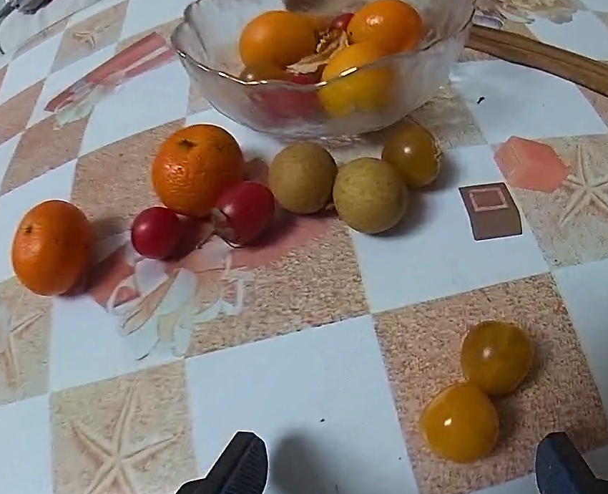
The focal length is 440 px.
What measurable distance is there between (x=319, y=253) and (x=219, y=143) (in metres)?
0.056

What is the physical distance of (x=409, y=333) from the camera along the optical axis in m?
0.136

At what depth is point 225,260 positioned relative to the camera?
16.4 cm

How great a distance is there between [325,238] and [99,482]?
121mm

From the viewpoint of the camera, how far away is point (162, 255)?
163mm

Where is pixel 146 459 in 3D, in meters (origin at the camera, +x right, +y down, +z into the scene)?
(-0.056, 0.067, 0.130)

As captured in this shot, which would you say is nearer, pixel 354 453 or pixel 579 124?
pixel 354 453

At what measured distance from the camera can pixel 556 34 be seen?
216 millimetres

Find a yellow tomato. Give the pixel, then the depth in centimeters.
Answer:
(411, 155), 15.2 centimeters

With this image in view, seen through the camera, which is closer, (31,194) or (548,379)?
(548,379)

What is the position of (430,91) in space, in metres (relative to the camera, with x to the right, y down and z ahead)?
(0.048, -0.064, 0.166)

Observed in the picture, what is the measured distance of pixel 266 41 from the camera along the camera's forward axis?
0.625ft

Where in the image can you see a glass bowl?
(325,40)

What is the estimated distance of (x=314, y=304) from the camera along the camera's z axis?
147 millimetres

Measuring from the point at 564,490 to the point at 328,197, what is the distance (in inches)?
4.68

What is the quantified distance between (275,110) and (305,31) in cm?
6.3

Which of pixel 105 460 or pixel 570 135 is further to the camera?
pixel 570 135

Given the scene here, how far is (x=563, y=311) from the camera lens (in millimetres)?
129

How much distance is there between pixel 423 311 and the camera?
13.9 cm
